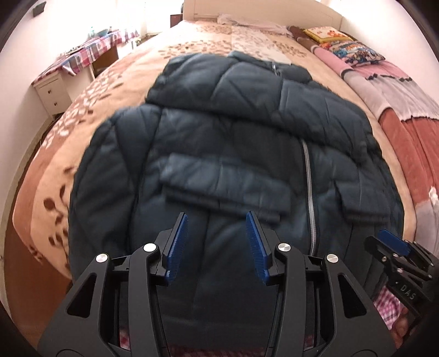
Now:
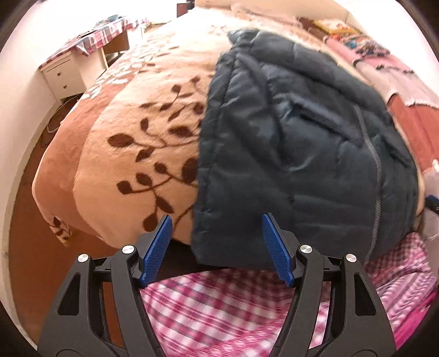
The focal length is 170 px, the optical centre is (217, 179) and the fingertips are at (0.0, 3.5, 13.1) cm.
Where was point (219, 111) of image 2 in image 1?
[72, 207]
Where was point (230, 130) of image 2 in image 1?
[79, 224]
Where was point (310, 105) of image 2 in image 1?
[191, 174]
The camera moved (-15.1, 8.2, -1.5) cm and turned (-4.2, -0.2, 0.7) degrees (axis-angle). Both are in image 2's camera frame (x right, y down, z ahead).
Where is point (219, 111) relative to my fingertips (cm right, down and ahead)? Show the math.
Same point in image 1: (72, 207)
Lens distortion: too large to triangulate
Depth ≈ 14.7 cm
Right of the camera ≈ 0.2 cm
Down from the camera ≈ -6.2 cm
Offset = (right, down, depth) − fingertips = (0.2, -6.2, 14.7) − (0.0, 3.5, 13.1) = (0.2, -9.7, 1.6) cm
Is that point where the fingertips would close? no
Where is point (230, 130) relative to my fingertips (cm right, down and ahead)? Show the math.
Same point in image 1: (79, 224)
Lens distortion: too large to triangulate
Depth ≈ 14.4 cm
Right of the camera ≈ 1.2 cm
Down from the camera ≈ -4.3 cm
Offset = (right, down, depth) − fingertips = (1.2, -4.3, 14.4) − (0.0, 3.5, 13.1) = (1.2, -7.8, 1.3) cm
Is that point where the fingertips would close? no
